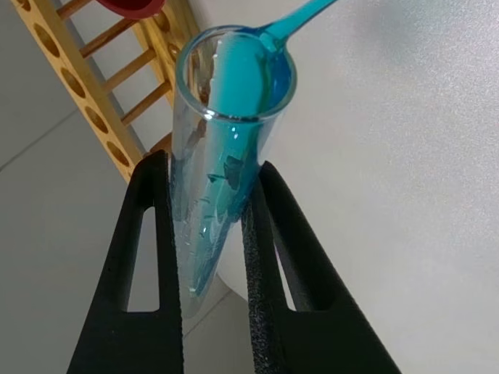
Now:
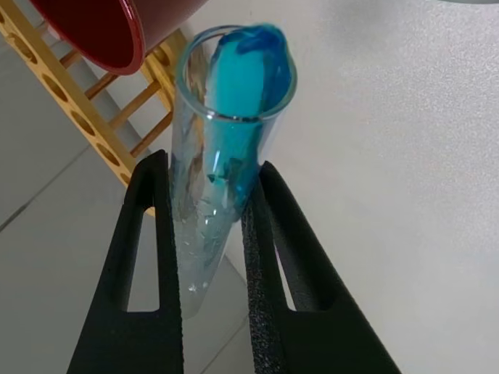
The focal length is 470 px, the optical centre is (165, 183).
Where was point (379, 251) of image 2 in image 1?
[365, 245]
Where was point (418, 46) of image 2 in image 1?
[451, 23]
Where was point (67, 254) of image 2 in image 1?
[37, 226]
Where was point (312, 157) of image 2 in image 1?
[309, 142]
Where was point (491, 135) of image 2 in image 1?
out of view
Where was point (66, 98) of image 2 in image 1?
[58, 54]
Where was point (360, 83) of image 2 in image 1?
[377, 63]
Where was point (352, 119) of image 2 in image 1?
[361, 102]
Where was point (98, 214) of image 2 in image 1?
[73, 187]
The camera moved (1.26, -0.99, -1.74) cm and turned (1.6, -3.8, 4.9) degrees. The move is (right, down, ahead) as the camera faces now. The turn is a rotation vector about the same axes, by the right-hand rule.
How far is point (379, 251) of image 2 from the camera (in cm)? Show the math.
Match in image 1: (365, 245)
Lens distortion: small
Corrected for the turn = (365, 245) rotated by (-1.6, 3.8, -4.9) degrees = (409, 241)
Parallax in x = 409 - 379 = 30 px
Pixels from centre = 409 - 165 = 244 px
Depth = (focal length × move right - pixels from centre × move ahead) / parallax = (470 × 1.26 - 244 × (-1.74)) / 30 = (592.2 - (-424.56)) / 30 = 1016.76 / 30 = 33.9 cm
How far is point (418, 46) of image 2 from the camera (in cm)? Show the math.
Match in image 1: (451, 23)
Lens distortion: small
Corrected for the turn = (451, 23) rotated by (-1.6, 3.8, -4.9) degrees = (477, 5)
Parallax in x = 477 - 418 = 59 px
Pixels from centre = 477 - 165 = 312 px
Depth = (focal length × move right - pixels from centre × move ahead) / parallax = (470 × 1.26 - 312 × (-1.74)) / 59 = (592.2 - (-542.88)) / 59 = 1135.08 / 59 = 19.2 cm
